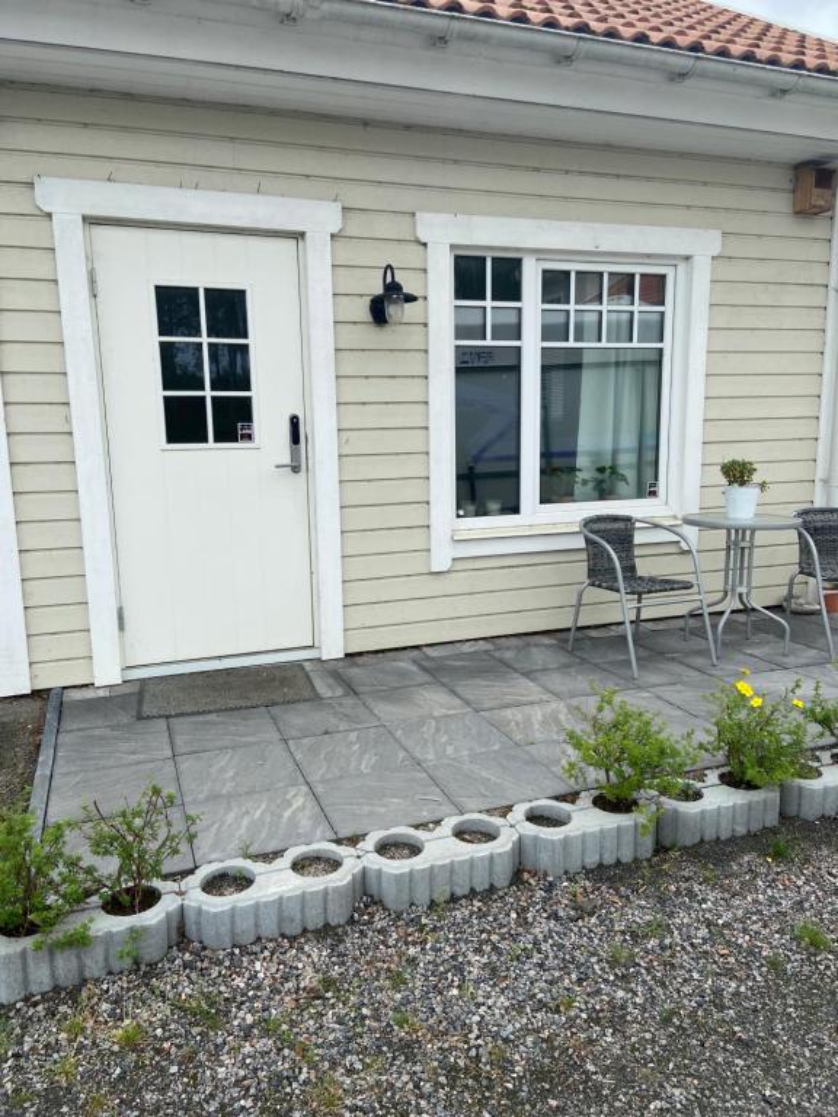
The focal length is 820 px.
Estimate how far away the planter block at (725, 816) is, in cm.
252.3
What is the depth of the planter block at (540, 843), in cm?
234.8
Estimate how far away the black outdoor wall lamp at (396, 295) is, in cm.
386.7
